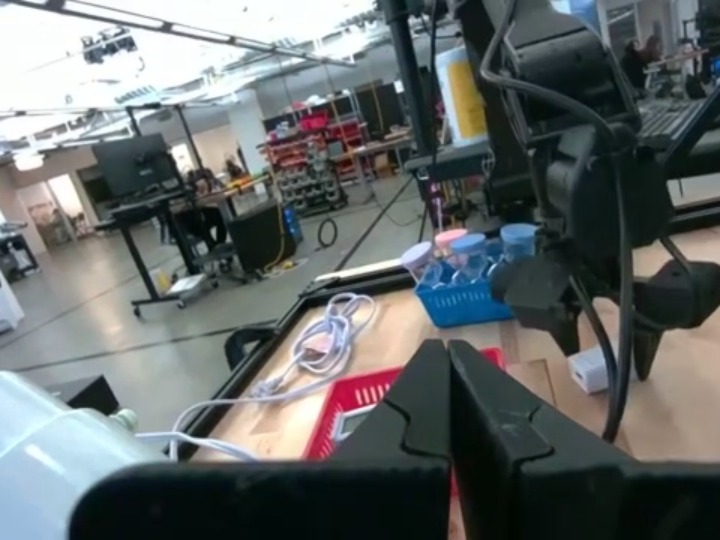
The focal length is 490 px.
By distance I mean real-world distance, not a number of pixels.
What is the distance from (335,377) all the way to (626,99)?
0.411 metres

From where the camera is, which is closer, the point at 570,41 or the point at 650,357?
the point at 570,41

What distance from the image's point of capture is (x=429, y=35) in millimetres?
1090

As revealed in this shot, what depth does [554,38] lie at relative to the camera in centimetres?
33.1

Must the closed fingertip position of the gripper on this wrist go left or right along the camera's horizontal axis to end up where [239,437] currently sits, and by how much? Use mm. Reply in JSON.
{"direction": "left", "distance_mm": 145}

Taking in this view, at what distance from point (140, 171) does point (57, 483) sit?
394.5 cm

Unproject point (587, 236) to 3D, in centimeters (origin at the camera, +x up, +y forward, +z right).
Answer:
(2.1, 28.3, 13.8)

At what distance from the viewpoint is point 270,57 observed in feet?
17.239

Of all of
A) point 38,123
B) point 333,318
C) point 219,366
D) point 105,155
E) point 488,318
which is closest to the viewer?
point 488,318

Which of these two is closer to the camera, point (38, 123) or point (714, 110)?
point (714, 110)

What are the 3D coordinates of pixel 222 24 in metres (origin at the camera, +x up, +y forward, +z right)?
(2.445, 4.985, -1.358)

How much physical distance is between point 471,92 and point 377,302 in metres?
0.566

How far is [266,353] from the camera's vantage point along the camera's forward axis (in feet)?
2.226

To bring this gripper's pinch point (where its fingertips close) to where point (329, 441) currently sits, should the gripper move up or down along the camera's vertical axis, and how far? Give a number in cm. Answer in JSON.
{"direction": "down", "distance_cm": 11.4}

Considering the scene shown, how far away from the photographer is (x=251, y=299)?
3919 millimetres

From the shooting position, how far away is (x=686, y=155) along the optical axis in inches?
25.04

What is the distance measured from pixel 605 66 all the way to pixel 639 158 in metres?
0.090

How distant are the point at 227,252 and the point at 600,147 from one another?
4.430m

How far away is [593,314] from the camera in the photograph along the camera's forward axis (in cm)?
33.3

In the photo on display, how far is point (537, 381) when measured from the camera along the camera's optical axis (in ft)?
1.439

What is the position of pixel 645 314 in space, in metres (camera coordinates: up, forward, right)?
(-0.032, 0.331, 0.206)

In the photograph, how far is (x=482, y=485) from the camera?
0.245 feet

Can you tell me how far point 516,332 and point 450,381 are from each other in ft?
1.601

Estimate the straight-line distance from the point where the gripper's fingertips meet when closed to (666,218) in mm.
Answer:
238

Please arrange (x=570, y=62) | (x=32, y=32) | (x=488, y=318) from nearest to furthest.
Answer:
1. (x=570, y=62)
2. (x=488, y=318)
3. (x=32, y=32)

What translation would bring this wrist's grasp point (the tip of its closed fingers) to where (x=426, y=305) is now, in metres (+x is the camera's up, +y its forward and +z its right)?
(-0.024, 0.490, 0.063)

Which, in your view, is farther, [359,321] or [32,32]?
[32,32]
